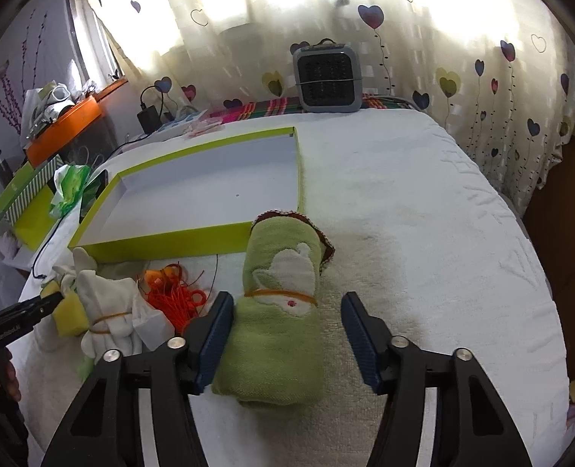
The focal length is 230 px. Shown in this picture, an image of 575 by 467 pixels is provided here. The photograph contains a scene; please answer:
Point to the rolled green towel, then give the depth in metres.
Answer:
(279,325), 0.098 metres

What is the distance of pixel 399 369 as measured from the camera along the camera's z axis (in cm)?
6.0

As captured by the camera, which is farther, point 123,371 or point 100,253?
point 100,253

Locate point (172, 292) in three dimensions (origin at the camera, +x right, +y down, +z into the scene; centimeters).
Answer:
(-8.2, 4.1, 14.7)

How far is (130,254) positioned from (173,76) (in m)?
0.50

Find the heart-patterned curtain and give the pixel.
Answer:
(476, 79)

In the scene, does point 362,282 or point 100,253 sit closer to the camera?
point 362,282

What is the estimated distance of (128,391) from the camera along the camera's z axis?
1.92 inches

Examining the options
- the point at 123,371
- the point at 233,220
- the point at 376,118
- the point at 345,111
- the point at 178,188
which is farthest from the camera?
the point at 345,111

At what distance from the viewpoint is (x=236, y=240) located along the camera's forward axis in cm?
16.9

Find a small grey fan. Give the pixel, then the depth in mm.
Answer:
[327,79], 333 mm

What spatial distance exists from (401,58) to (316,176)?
41.0 centimetres

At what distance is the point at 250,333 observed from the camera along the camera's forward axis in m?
0.10

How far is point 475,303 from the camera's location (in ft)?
0.38

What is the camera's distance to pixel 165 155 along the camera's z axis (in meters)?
0.27

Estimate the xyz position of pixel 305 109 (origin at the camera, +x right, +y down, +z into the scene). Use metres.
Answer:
(0.033, -0.231, 0.389)

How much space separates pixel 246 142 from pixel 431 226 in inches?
8.54

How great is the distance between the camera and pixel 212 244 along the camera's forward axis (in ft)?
0.57

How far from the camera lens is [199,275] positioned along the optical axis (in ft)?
0.57

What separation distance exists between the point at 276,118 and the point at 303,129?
0.284 feet
